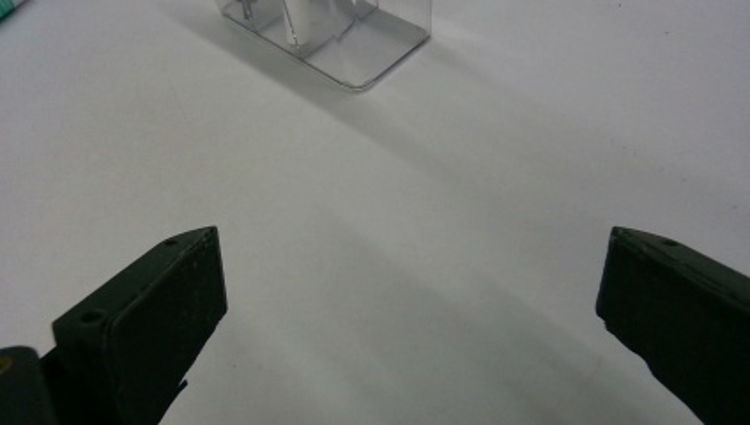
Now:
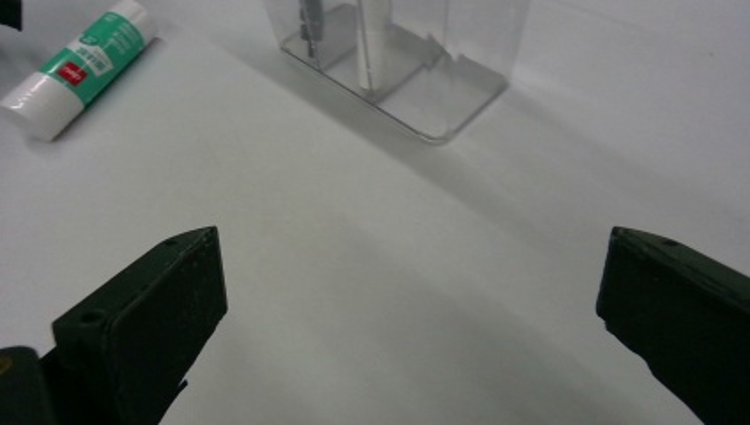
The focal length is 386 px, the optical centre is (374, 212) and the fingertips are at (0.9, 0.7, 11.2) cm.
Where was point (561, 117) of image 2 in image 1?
[475, 65]
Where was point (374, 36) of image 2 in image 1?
[298, 0]
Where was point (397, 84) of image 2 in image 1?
[324, 41]
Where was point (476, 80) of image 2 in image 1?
[398, 34]
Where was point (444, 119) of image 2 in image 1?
[366, 70]
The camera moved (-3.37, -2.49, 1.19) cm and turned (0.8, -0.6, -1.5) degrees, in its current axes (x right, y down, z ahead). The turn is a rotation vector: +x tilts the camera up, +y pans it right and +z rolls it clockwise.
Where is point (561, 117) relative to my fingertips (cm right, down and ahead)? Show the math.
Match in image 1: (475, 65)
Lens distortion: small
Corrected for the turn = (475, 65) rotated by (-0.8, 0.6, 1.5) degrees = (483, 73)
Parallax in x = 483 - 561 = -78 px
Pixels from centre = 483 - 374 = 109 px
Depth = (focal length · move right - pixels from centre · move ahead) / parallax = (386 · (-3.37) - 109 · 1.19) / (-78) = (-1300.82 - 129.71) / (-78) = -1430.53 / (-78) = 18.3 cm
Right of the camera = (x - centre x) · depth / focal length = (561 - 374) · 18.3 / 386 = 8.9 cm
Down from the camera = (y - centre y) · depth / focal length = (117 - 212) · 18.3 / 386 = -4.5 cm
From the fingertips = (right, down, depth) - fingertips = (8.9, -4.5, 18.3) - (0.9, 0.7, 11.2) = (8.0, -5.2, 7.1) cm
Would closing now pinch that exact spot? no
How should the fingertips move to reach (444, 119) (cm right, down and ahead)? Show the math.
Match in image 1: (366, 70)
Lens distortion: small
Corrected for the turn = (366, 70) rotated by (-0.8, 0.6, 1.5) degrees = (374, 76)
Parallax in x = 374 - 444 = -70 px
Pixels from centre = 374 - 374 = 0 px
Depth = (focal length · move right - pixels from centre · move ahead) / parallax = (386 · (-3.37) - 0 · 1.19) / (-70) = (-1300.82 - 0) / (-70) = -1300.82 / (-70) = 18.6 cm
Right of the camera = (x - centre x) · depth / focal length = (444 - 374) · 18.6 / 386 = 3.4 cm
Down from the camera = (y - centre y) · depth / focal length = (119 - 212) · 18.6 / 386 = -4.5 cm
From the fingertips = (right, down, depth) - fingertips = (3.4, -4.5, 18.6) - (0.9, 0.7, 11.2) = (2.5, -5.2, 7.4) cm
Would closing now pinch that exact spot? no
